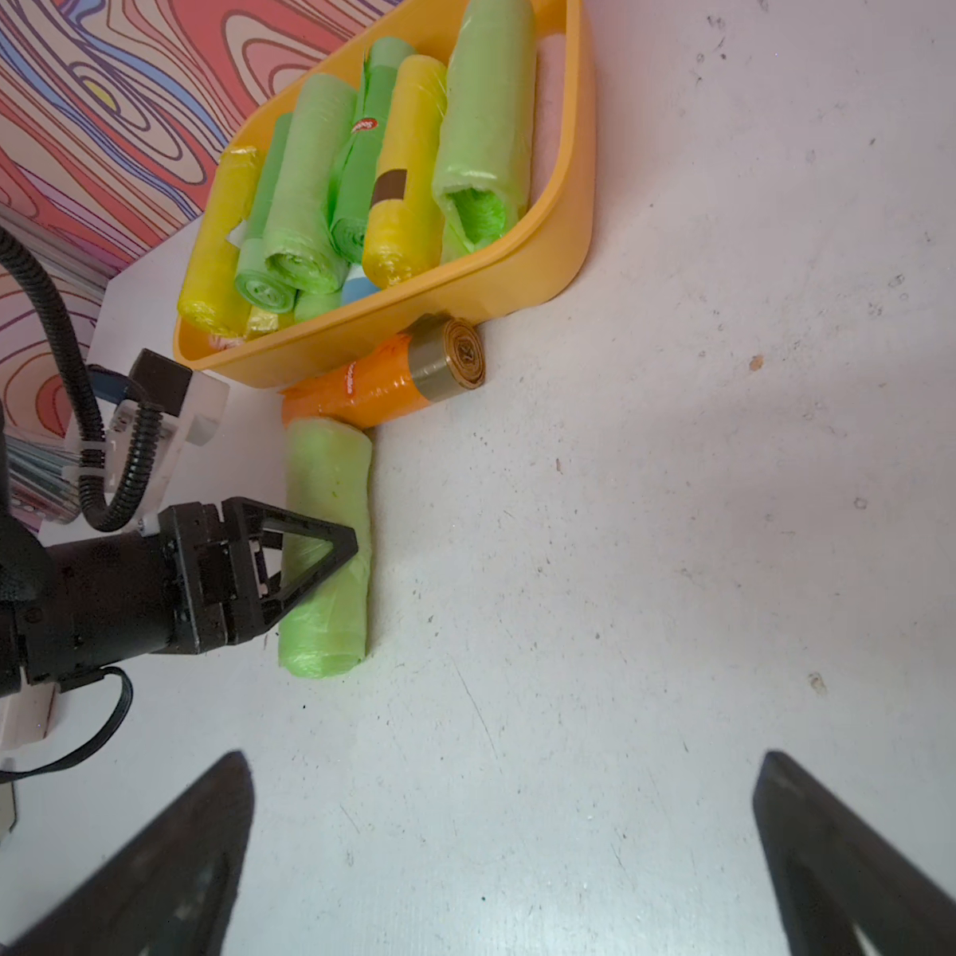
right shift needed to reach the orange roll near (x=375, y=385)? no
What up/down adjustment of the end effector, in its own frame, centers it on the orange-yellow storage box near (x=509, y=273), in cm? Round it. 5 cm up
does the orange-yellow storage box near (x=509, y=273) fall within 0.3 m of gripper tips yes
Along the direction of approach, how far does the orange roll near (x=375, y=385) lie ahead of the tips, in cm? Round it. 27 cm
